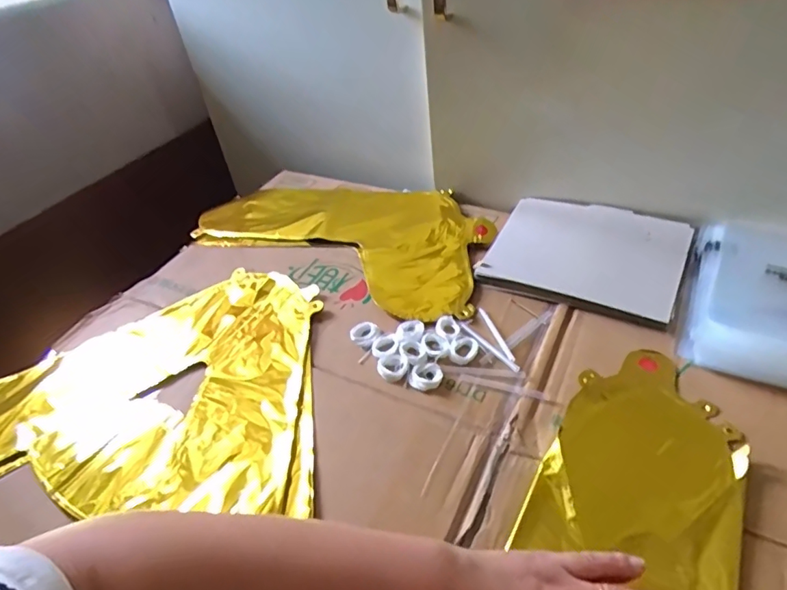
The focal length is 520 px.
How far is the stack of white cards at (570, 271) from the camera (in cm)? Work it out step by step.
Edges: (497, 234), (681, 277)
Actual size ≈ 21.2 cm
Size in the image = √((681 − 497)² + (277 − 234)²) = 189 px
Depth = focal length × actual size ÷ size in the image = 520 × 21.2 ÷ 189 = 58.3 cm
